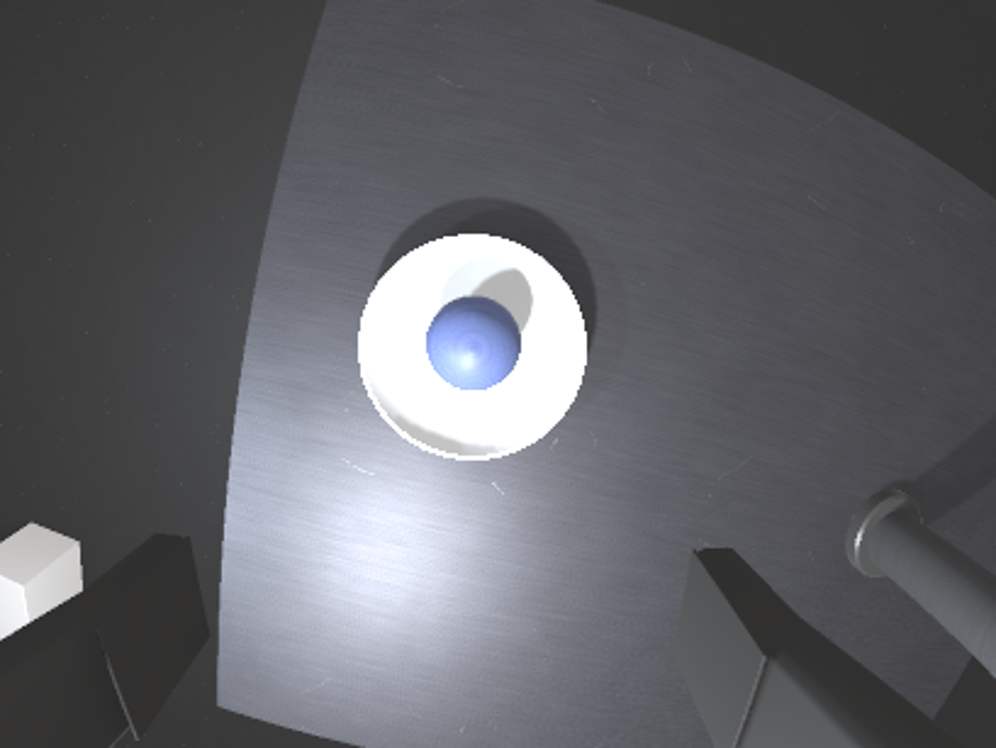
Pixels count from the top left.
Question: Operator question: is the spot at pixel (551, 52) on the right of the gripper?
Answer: Yep.

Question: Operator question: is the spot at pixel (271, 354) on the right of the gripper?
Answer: Nope.

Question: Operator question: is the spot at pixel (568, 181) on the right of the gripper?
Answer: Yep.

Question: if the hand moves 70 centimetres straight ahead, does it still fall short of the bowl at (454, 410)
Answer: Nope.

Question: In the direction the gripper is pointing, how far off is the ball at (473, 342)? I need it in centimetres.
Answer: ~28.4 centimetres.

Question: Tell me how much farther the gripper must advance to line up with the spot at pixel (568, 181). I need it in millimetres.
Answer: ~355 millimetres.

